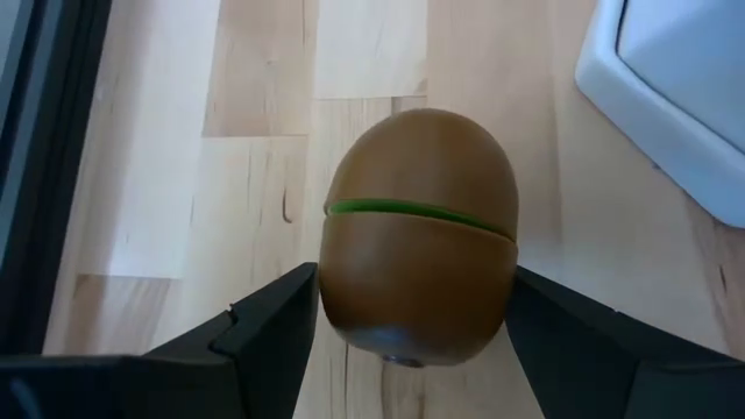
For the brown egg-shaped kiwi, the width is 1.9 inches.
